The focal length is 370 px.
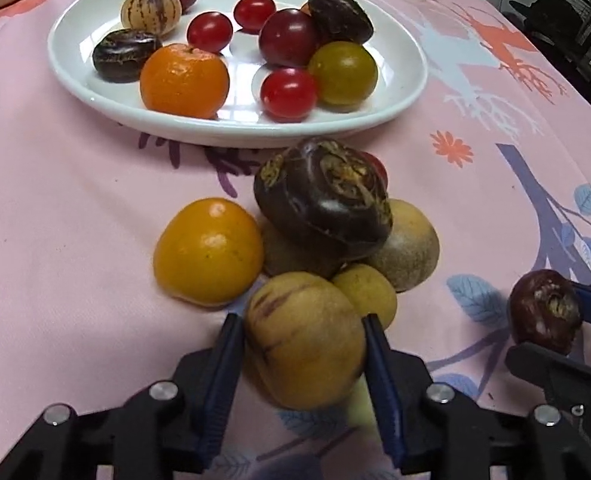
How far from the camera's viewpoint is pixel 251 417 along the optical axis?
0.120 metres

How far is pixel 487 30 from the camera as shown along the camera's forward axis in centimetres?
37.8

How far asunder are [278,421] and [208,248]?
0.220 ft

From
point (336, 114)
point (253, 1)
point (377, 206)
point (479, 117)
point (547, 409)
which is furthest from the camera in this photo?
point (479, 117)

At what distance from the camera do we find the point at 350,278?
136 millimetres

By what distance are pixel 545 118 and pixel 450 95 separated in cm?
12.2

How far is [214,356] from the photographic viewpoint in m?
0.094

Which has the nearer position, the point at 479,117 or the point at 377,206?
the point at 377,206

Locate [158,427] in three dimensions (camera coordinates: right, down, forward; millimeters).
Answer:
(-30, 41, 68)

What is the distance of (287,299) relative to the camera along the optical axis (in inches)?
3.82

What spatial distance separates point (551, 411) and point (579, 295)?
10.3cm

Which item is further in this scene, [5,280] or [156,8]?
[156,8]

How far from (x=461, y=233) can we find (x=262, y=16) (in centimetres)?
20.0

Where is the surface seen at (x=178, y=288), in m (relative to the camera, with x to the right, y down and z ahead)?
(-0.040, 0.017, 0.120)

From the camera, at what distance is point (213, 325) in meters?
0.136

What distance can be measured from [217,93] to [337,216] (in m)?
0.094

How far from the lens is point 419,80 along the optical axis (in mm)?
201

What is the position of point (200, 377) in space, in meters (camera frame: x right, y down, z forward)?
(-0.024, 0.035, 0.087)

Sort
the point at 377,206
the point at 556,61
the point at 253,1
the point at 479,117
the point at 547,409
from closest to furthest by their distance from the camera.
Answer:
the point at 547,409
the point at 377,206
the point at 253,1
the point at 479,117
the point at 556,61

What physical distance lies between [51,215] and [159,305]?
69 mm

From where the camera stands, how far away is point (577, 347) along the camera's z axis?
0.539 ft

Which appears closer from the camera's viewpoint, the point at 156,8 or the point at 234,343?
the point at 234,343

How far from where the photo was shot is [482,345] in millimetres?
154
